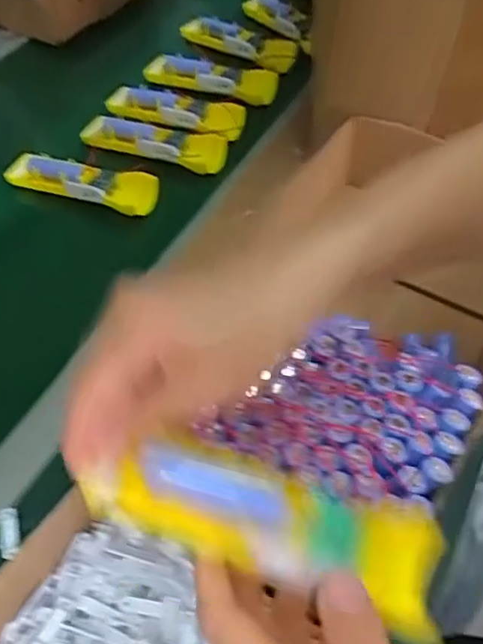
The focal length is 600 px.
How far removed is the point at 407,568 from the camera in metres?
0.27

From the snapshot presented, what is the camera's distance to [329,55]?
0.73m

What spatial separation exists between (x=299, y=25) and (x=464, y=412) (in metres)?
0.56

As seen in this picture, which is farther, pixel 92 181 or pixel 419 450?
pixel 92 181

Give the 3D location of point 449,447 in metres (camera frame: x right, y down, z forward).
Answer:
(0.137, 0.085, 0.389)

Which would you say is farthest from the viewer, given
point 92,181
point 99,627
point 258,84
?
point 258,84

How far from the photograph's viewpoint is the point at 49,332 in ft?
2.57

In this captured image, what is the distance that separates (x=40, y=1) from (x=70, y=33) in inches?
1.93

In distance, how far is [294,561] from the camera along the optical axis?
0.25m

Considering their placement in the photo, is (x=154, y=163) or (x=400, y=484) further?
(x=154, y=163)

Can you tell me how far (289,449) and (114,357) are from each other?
16.6 cm

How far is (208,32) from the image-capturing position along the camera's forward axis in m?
0.79

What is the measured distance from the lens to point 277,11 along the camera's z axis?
2.589 ft

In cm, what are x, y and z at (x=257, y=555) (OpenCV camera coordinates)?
(0.7, 10.2, 25.1)

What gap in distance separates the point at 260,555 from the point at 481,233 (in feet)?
0.85

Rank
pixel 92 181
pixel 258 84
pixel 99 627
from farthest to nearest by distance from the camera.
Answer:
1. pixel 258 84
2. pixel 92 181
3. pixel 99 627

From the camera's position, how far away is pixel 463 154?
35.3 cm

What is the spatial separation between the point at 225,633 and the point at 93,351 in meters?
0.13

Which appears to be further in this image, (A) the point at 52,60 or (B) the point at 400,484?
(A) the point at 52,60

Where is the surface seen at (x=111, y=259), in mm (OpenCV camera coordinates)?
(-158, -72, 737)

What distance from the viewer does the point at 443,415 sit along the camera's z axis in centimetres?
40.2

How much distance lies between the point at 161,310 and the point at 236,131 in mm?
438

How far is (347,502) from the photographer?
0.36 m
